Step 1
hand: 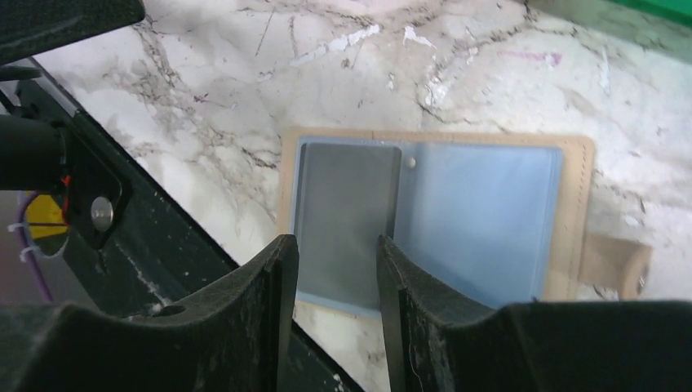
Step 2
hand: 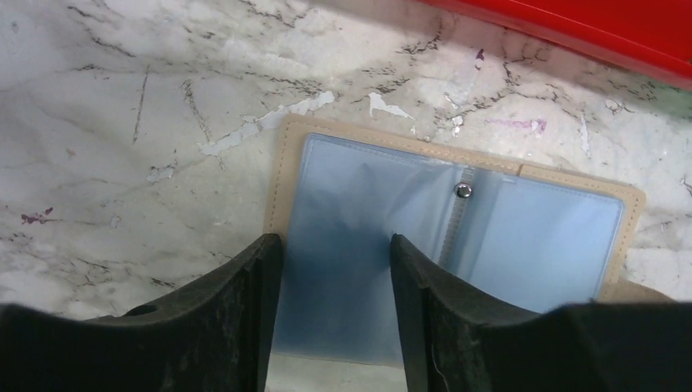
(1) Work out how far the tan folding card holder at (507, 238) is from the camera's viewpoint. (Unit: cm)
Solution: 15.7
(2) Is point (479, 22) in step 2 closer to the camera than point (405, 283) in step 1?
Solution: No.
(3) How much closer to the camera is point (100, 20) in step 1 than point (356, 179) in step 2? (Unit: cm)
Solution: 7.3
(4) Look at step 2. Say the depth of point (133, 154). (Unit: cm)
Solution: 14.8
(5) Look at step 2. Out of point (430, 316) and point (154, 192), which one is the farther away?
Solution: point (154, 192)
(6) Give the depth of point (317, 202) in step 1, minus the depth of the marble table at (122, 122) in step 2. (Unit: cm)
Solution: 5.5
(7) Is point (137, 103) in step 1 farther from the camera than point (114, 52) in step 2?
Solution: Yes.
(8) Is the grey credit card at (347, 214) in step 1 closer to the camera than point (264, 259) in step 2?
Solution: No.
